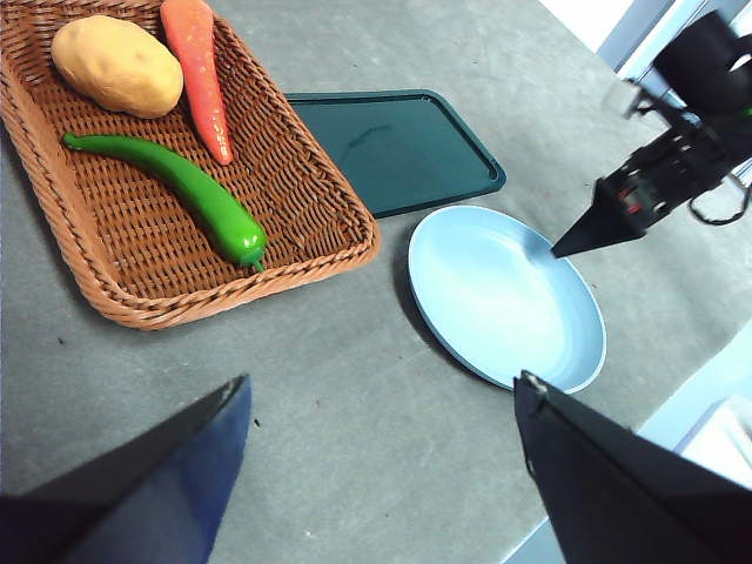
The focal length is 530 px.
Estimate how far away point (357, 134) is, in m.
0.55
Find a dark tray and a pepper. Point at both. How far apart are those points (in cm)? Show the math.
Dark tray: pixel (395, 148), depth ~ 55.8 cm
Pepper: pixel (178, 188), depth ~ 38.0 cm
Gap across the image ~ 17.4 cm
Depth gap = 55.8 - 38.0 = 17.8 cm
Total distance = sqrt(gap across the image**2 + depth gap**2) = sqrt(17.4**2 + 17.8**2) = 24.9 cm
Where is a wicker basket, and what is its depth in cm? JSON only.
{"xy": [129, 255], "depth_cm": 35.4}
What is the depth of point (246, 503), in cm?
30.5
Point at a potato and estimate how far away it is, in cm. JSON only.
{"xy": [118, 65], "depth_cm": 38.8}
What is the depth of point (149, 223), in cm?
37.6
